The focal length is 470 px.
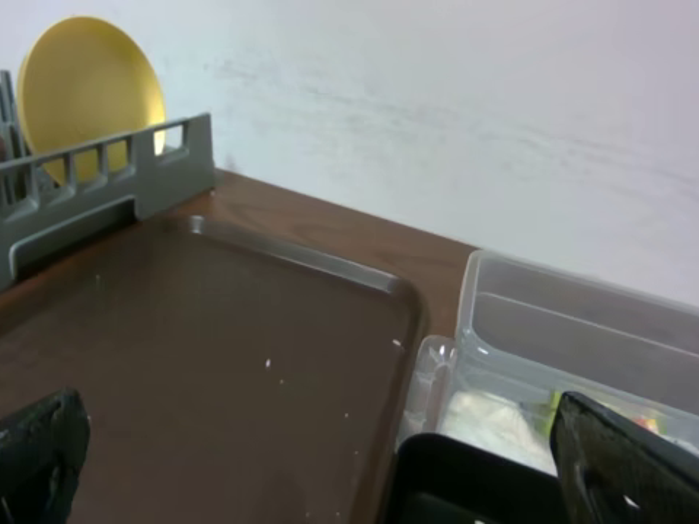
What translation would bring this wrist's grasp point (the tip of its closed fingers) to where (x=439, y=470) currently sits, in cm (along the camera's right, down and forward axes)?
(6.0, 8.9, 18.9)

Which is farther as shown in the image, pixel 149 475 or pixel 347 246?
pixel 347 246

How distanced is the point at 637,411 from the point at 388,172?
1.275 feet

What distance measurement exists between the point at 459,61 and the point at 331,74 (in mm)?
157

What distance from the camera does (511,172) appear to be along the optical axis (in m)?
0.574

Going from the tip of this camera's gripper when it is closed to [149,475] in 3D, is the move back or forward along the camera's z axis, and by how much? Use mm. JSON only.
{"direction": "forward", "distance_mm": 164}

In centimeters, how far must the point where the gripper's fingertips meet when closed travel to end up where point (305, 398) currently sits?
24.9

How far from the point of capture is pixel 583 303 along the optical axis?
1.177 feet

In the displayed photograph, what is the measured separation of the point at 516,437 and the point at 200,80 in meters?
0.603

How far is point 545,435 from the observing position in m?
0.300

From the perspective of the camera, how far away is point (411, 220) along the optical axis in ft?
2.093

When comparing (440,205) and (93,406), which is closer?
(93,406)

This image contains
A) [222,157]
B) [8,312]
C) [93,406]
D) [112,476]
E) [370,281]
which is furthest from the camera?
[222,157]

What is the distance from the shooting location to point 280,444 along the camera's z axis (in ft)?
0.972

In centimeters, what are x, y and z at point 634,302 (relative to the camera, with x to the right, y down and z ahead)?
(20.3, 2.9, 35.3)

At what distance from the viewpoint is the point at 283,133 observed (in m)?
0.648

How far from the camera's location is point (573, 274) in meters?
0.598

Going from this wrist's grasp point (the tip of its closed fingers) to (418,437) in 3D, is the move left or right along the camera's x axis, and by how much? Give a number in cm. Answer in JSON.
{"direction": "right", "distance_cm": 4.6}

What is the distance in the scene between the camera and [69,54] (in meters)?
0.429

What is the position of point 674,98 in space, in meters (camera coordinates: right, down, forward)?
(0.322, -0.163, 0.492)

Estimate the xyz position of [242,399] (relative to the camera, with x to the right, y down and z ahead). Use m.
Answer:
(-0.074, 0.095, 0.322)

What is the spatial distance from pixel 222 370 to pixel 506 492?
0.659 feet

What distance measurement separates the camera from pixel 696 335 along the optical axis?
0.350 meters

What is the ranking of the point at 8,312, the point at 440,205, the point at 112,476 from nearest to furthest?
the point at 112,476 → the point at 8,312 → the point at 440,205

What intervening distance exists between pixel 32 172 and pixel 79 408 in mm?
364

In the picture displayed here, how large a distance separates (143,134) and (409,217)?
1.126 ft

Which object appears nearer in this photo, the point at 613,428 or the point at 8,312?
the point at 613,428
